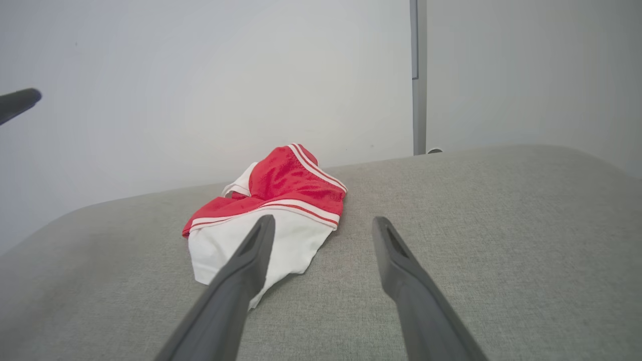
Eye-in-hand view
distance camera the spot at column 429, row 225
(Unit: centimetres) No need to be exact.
26 cm
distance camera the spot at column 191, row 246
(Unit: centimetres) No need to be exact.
25 cm
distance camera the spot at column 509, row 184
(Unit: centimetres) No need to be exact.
30 cm
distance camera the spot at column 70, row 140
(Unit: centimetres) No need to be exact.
67 cm
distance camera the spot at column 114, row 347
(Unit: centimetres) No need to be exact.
21 cm
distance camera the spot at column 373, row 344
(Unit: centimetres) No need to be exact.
17 cm
